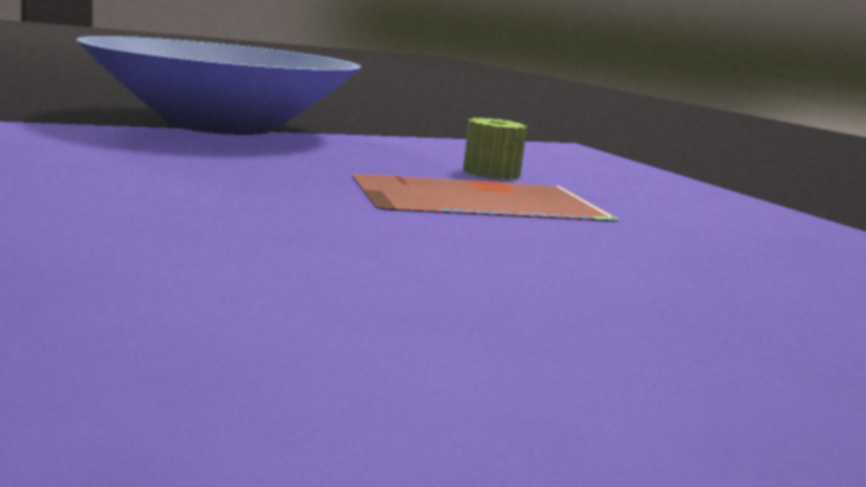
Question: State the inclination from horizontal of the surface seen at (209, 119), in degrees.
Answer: 39

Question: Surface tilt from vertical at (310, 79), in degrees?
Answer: 44

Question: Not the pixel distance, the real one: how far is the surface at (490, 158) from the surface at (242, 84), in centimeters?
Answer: 10.5

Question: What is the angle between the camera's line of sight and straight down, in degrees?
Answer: 75

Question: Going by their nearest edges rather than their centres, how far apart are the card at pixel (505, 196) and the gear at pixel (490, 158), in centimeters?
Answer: 0.8

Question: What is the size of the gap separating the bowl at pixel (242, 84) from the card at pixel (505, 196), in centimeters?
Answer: 5.8

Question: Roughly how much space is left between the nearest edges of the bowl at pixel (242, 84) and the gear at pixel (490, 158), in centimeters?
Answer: 6.1

